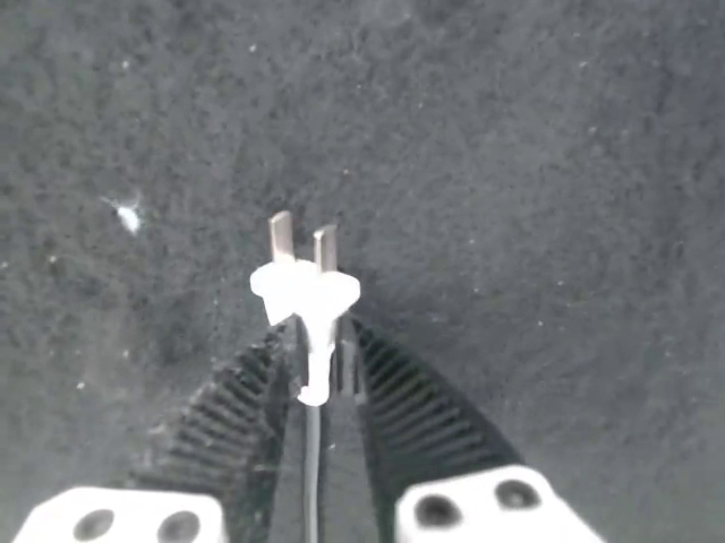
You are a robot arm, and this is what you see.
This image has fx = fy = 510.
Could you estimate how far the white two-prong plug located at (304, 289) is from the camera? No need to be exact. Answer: about 0.12 metres
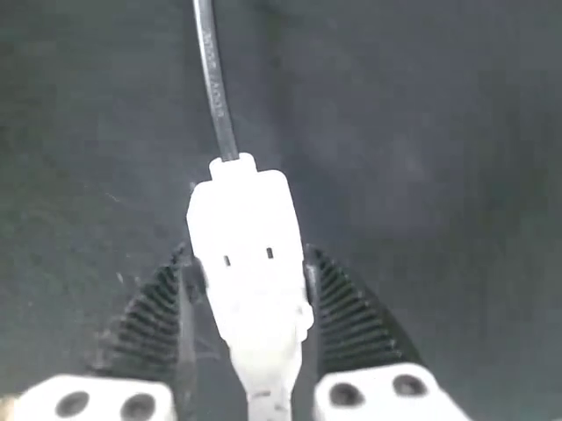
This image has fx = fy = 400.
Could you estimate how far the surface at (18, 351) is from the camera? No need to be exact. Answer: about 0.17 metres
